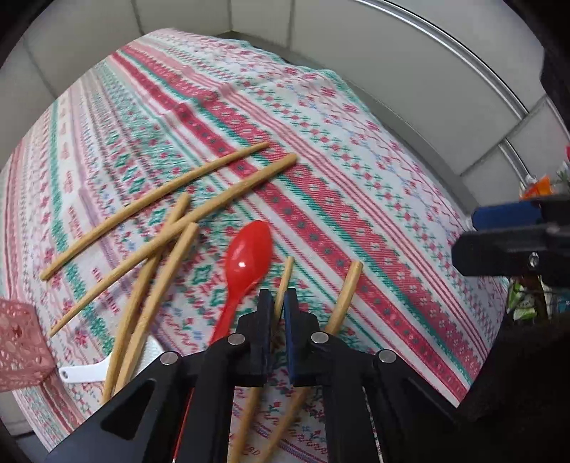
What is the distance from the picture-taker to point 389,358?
0.064 meters

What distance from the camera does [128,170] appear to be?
14.6 cm

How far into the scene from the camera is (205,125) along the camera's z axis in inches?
6.32

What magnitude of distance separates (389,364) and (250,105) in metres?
0.207

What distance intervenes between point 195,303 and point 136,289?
0.133ft

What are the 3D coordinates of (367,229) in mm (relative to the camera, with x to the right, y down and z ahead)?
(63, -8, 146)

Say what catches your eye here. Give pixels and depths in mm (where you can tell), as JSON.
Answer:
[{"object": "white spoon", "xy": [89, 370]}, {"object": "thin chopstick", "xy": [286, 274], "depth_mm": 132}, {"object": "patterned tablecloth", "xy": [321, 171], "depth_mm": 156}, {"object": "red plastic spoon", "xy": [249, 249], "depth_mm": 129}, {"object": "thicker chopstick", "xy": [347, 287], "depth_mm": 130}, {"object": "pink perforated basket", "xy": [18, 341]}]

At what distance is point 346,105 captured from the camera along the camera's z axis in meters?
0.179

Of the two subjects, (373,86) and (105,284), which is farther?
(373,86)

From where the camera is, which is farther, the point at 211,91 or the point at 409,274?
the point at 211,91

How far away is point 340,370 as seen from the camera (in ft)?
0.201

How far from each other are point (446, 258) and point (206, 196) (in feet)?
0.644

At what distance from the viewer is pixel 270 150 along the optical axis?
15.8 centimetres

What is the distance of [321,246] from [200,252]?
7.7 cm

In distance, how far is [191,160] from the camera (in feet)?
0.491

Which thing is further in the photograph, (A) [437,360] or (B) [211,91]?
(B) [211,91]

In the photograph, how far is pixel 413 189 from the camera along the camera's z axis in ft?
0.518

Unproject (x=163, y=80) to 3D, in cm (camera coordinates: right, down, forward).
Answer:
(-14.1, -19.7, 18.6)
